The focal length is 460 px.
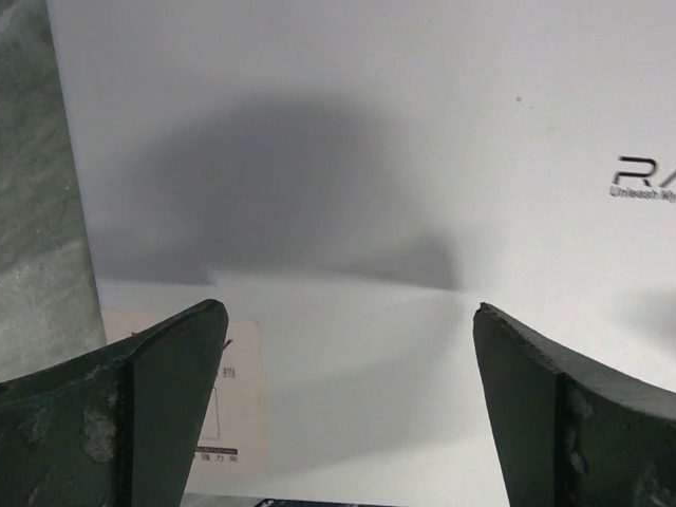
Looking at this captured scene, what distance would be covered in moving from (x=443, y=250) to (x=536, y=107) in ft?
0.180

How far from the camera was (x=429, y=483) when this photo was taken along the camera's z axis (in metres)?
0.194

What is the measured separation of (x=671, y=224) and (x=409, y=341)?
9.9 cm

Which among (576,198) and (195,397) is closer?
(195,397)

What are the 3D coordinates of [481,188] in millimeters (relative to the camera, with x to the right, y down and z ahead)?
(48, -22, 149)

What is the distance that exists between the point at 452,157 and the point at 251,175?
0.216 ft

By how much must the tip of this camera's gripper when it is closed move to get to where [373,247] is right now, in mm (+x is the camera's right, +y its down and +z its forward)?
(9, -20, 8)

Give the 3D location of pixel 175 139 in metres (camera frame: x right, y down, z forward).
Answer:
(-0.052, -0.037, 0.151)

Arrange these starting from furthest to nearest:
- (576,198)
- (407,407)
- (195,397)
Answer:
(407,407)
(576,198)
(195,397)

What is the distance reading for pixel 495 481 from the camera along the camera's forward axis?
7.45 inches

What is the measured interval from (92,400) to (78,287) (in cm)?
11.8

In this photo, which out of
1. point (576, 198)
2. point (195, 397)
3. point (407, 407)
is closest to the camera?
point (195, 397)

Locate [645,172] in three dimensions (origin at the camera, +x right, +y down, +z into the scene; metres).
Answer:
(0.102, -0.027, 0.143)

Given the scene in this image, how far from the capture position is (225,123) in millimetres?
148

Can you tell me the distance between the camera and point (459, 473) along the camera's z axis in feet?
0.626

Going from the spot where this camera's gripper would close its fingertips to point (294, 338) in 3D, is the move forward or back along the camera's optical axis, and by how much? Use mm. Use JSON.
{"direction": "forward", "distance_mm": 22}

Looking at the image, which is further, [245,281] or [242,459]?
[242,459]

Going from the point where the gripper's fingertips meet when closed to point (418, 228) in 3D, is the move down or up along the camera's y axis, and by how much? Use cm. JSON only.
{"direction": "up", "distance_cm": 2.7}

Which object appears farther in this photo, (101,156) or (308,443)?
(308,443)

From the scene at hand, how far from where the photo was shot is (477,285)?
0.162 metres

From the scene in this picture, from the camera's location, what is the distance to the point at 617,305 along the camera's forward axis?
0.158m

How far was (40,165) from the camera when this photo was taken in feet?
0.530

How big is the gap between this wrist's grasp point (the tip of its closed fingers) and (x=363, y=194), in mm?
38

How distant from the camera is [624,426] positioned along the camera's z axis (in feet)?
0.199

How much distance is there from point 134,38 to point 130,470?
12.0 centimetres

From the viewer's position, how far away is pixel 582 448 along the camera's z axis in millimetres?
73

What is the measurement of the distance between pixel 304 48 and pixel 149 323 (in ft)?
0.367
